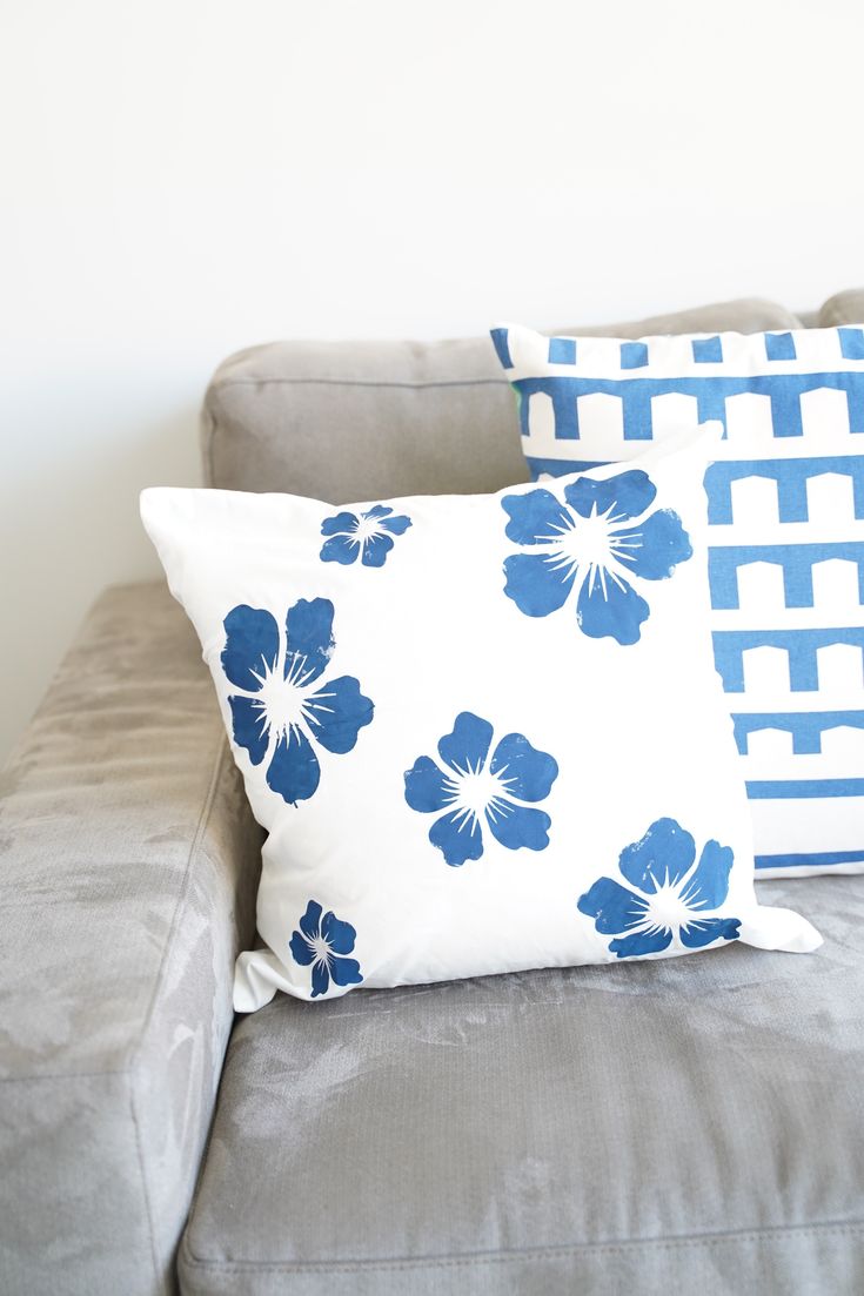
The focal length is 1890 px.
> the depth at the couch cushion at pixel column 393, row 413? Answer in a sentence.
In this image, the depth of the couch cushion at pixel column 393, row 413 is roughly 172.5 cm.
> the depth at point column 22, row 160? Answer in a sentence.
In this image, the depth of point column 22, row 160 is roughly 189.6 cm.
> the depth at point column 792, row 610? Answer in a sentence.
In this image, the depth of point column 792, row 610 is roughly 152.3 cm.
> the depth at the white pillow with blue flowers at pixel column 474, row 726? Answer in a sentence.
In this image, the depth of the white pillow with blue flowers at pixel column 474, row 726 is roughly 140.8 cm.
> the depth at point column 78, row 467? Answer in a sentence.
In this image, the depth of point column 78, row 467 is roughly 201.1 cm.
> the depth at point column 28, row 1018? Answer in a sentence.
In this image, the depth of point column 28, row 1018 is roughly 128.9 cm.
